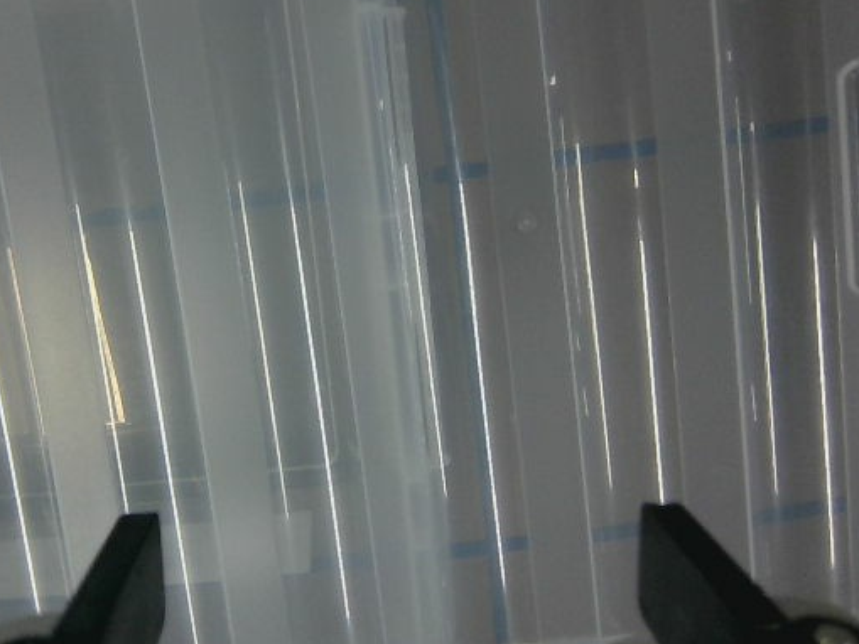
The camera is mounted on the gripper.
For a straight-on approach to the lid near (302, 262), shift the end effector 31 millimetres to the left and 20 millimetres up.
The fingertips would draw even with the lid near (302, 262) after a forward move of 252 millimetres.
